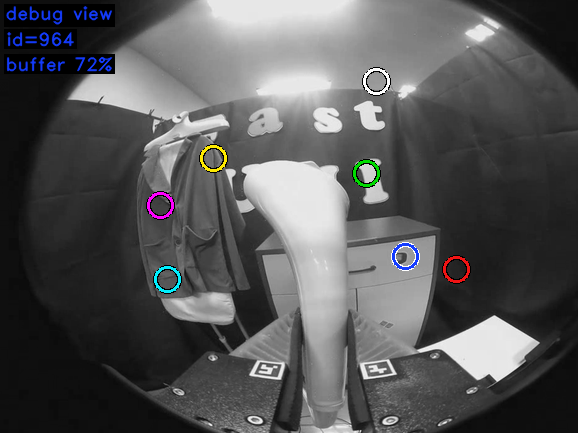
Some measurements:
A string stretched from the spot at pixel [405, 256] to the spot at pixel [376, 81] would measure 352.5 centimetres.
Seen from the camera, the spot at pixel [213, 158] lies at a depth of 58.9 centimetres.
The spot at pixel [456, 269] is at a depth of 63.3 centimetres.
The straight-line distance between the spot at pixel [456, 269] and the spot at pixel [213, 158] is 107.1 centimetres.
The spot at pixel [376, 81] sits 243.5 centimetres from the camera.
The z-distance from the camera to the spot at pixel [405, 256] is 49.1 centimetres.
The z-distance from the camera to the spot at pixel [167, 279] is 56.6 centimetres.
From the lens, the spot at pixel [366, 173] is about 105.4 centimetres away.
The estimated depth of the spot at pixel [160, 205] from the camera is 58.0 centimetres.
